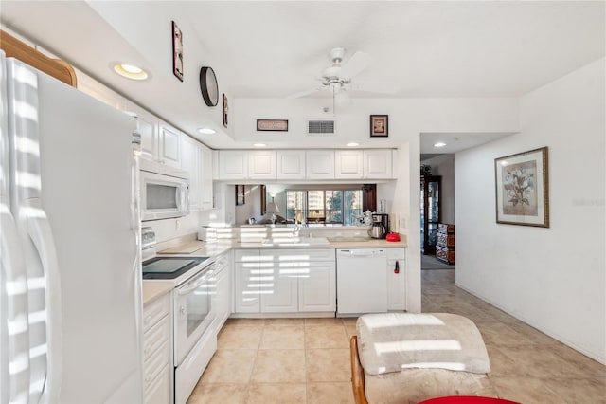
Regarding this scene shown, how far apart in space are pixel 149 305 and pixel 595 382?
10.9ft

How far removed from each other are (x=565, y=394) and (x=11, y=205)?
327 cm

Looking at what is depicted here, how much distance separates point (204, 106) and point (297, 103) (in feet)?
4.35

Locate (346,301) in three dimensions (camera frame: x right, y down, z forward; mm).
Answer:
(515, 1183, 3131)

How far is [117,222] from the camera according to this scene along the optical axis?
89 centimetres

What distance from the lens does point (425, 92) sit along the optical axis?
3061mm

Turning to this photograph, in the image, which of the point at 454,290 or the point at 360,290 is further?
the point at 454,290

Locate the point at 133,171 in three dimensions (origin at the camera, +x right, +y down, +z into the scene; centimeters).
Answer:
(-64, -12, 98)

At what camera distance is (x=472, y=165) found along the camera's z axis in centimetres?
402

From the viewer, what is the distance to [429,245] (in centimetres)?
696

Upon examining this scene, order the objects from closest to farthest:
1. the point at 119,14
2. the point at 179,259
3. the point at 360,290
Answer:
the point at 119,14
the point at 179,259
the point at 360,290

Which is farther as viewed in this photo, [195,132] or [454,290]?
[454,290]

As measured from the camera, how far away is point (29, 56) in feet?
2.65

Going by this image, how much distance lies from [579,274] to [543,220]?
23.3 inches

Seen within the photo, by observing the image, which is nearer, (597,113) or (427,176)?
(597,113)

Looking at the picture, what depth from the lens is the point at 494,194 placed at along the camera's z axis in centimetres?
355

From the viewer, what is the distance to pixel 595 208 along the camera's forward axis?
7.73ft

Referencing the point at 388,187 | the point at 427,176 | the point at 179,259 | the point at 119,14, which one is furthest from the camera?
the point at 427,176

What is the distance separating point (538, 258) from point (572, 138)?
4.24ft

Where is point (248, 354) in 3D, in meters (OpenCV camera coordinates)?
(-0.51, 1.43, 2.46)

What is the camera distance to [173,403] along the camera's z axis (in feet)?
5.55

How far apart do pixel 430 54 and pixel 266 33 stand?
142cm

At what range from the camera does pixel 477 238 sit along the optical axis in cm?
387
